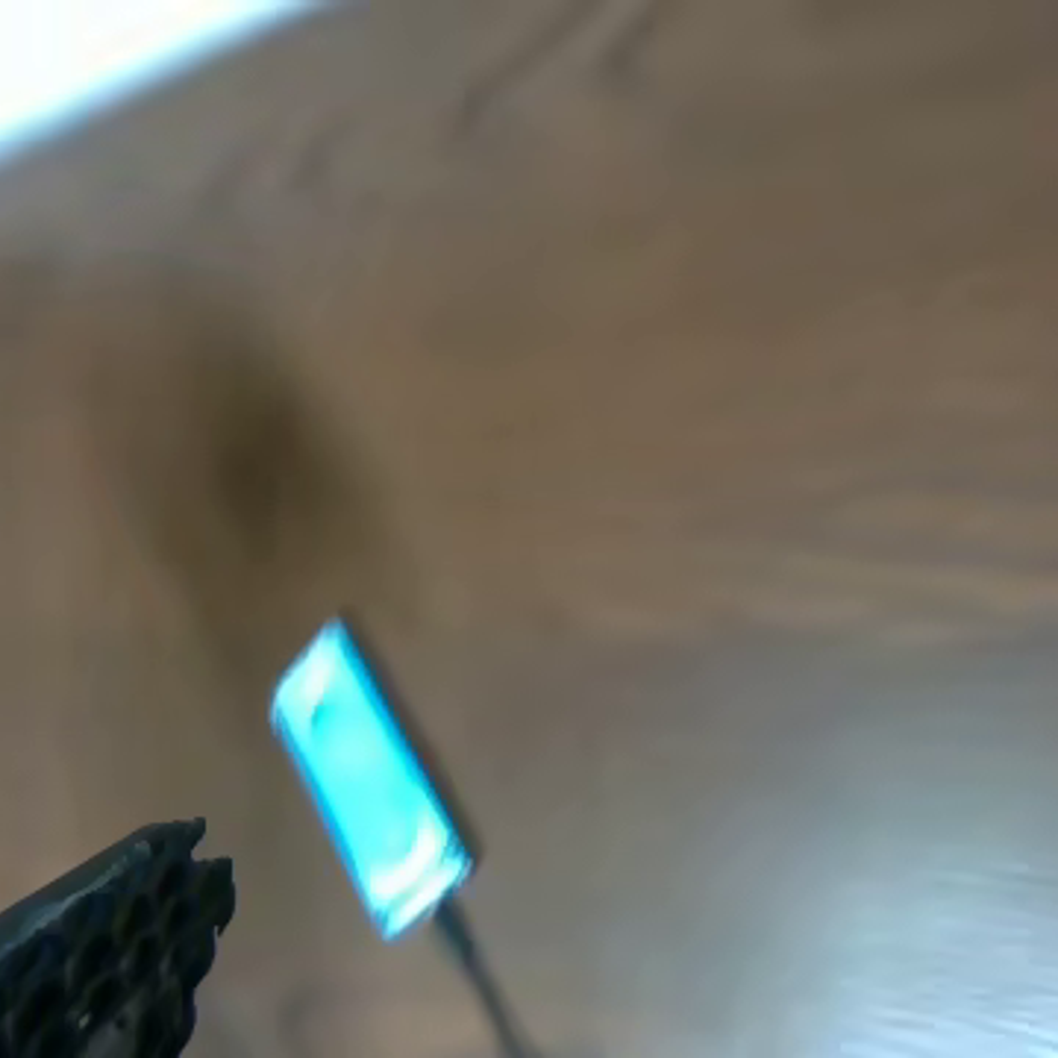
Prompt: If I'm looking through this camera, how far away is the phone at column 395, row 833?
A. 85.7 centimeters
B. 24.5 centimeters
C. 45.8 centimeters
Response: C. 45.8 centimeters

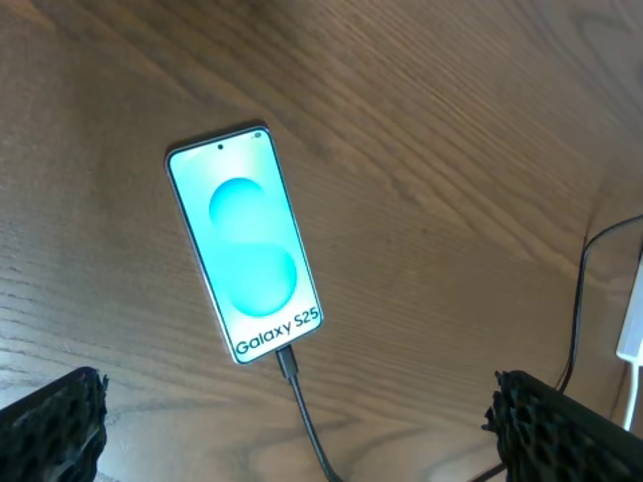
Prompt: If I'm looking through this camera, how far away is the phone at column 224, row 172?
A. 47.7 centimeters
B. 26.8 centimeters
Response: B. 26.8 centimeters

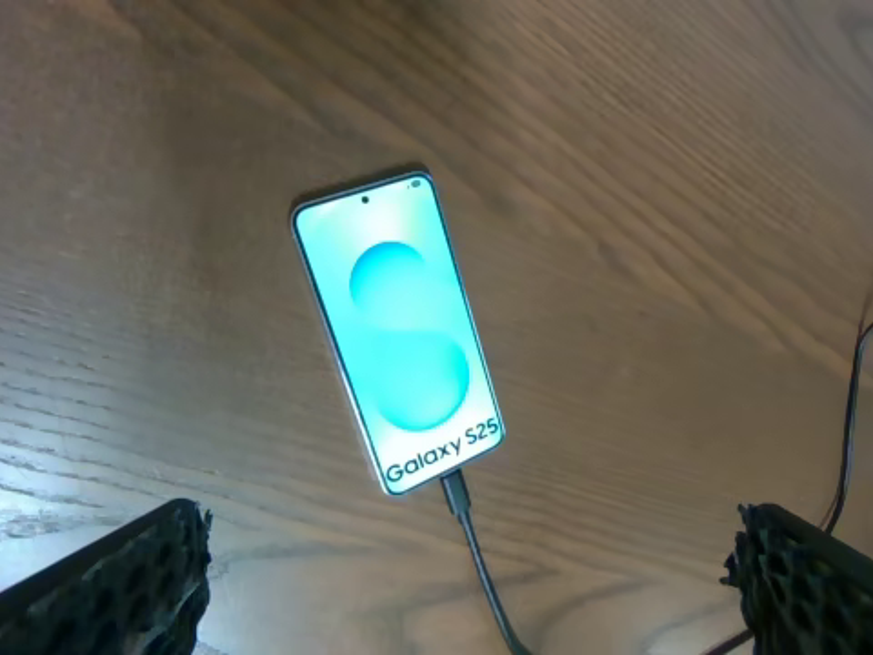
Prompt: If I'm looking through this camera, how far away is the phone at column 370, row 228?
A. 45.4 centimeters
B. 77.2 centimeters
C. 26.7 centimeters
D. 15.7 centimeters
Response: C. 26.7 centimeters

